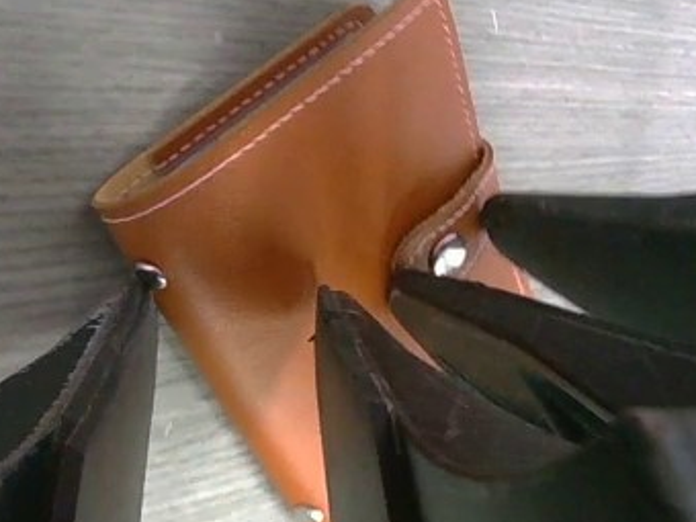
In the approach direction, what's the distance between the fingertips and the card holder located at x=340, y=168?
0.023 m along the approach axis.
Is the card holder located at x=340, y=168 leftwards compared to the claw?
no
